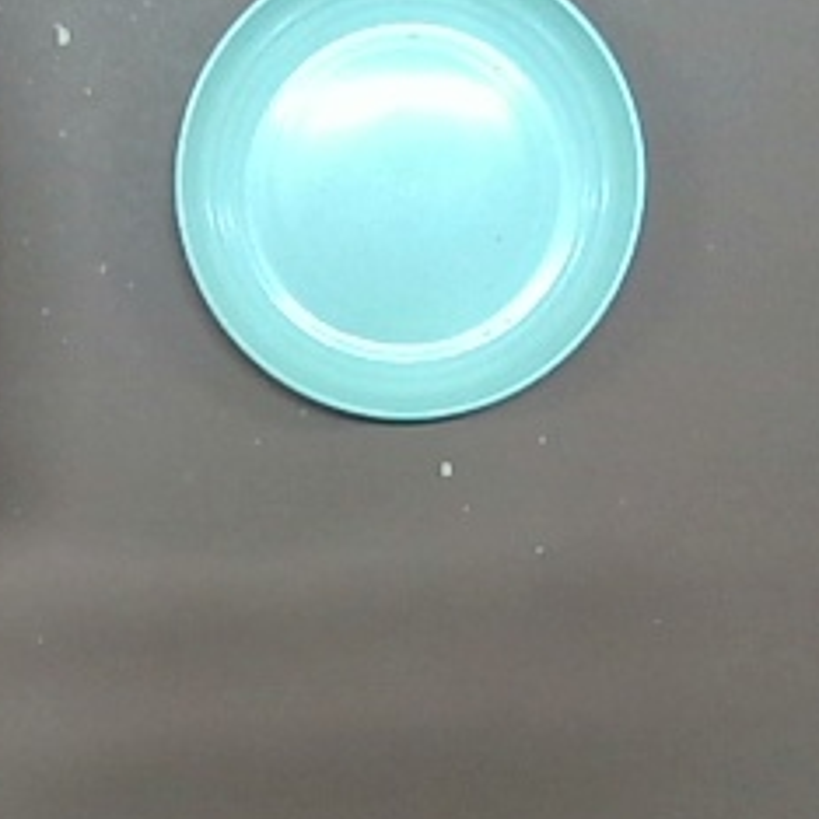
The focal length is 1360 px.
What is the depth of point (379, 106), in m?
0.581
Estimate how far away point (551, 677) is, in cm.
63.7
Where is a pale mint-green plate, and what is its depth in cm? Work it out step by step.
Location: (411, 134)
Edges: (176, 180), (642, 180)
Apparent span = 642 - 176 = 466 px
True span ≈ 19.7 cm
Depth = focal length × true span / apparent span = 1360 × 19.7 / 466 = 57.5 cm
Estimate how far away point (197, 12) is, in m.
0.579
